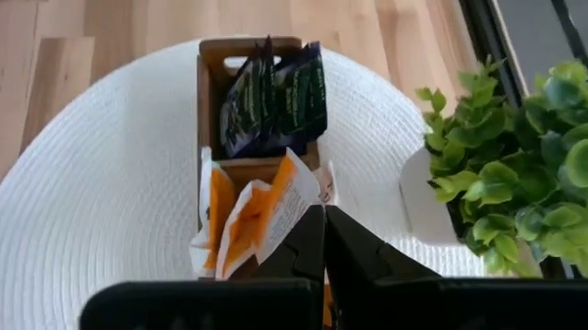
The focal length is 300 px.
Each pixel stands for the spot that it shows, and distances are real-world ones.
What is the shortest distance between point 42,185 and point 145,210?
79 mm

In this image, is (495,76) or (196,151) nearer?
(196,151)

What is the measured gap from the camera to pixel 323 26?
0.966ft

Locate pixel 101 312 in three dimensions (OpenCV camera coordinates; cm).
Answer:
(-2.3, 1.7, 3.5)

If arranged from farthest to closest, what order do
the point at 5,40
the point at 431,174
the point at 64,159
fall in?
the point at 5,40, the point at 64,159, the point at 431,174

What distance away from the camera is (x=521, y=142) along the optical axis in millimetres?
124

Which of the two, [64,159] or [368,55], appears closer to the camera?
[64,159]

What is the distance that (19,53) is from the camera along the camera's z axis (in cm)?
26.1

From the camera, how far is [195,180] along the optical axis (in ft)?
0.79

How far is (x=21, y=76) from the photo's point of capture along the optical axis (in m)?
0.26

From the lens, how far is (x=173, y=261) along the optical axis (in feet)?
0.72

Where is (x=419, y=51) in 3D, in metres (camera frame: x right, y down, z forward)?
(0.125, -0.114, 0.294)

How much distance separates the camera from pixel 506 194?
11.3 centimetres

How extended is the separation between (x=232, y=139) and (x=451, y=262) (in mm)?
194

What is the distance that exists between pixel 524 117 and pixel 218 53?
18.2 cm

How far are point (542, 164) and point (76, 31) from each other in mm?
354

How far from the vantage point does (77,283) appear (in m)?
0.21

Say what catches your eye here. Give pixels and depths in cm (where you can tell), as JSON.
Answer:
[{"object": "orange sachets", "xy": [240, 220]}, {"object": "potted plant", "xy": [506, 165], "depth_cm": 12.1}]
